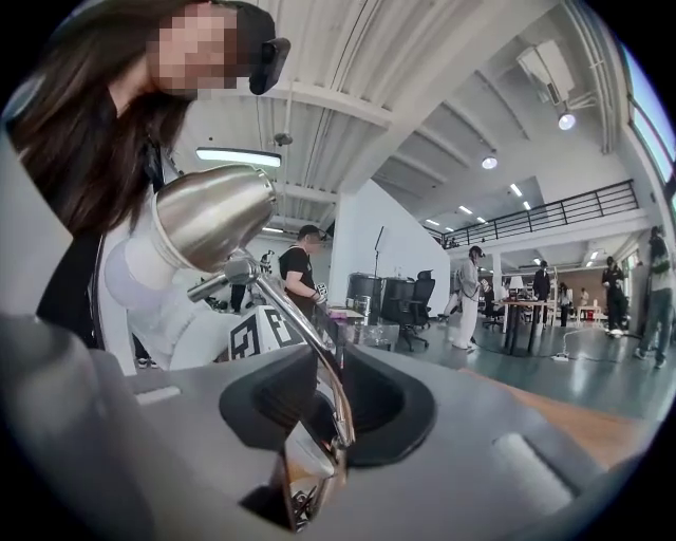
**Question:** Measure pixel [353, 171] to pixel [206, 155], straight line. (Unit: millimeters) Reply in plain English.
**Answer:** The estimated distance from pixel [206, 155] to pixel [353, 171] is 2242 millimeters.

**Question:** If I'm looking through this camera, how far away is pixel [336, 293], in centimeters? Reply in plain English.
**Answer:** Pixel [336, 293] lies at roughly 263.1 centimeters from the camera.

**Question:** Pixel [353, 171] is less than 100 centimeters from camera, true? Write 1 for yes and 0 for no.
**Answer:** 0

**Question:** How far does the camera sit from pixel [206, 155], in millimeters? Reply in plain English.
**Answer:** In this image, the depth of pixel [206, 155] is roughly 1653 millimeters.

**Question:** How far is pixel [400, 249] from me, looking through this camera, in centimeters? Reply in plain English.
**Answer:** In this image, the depth of pixel [400, 249] is roughly 355.1 centimeters.

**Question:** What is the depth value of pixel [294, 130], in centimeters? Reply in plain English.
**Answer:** The z-distance from the camera to pixel [294, 130] is 167.5 centimeters.

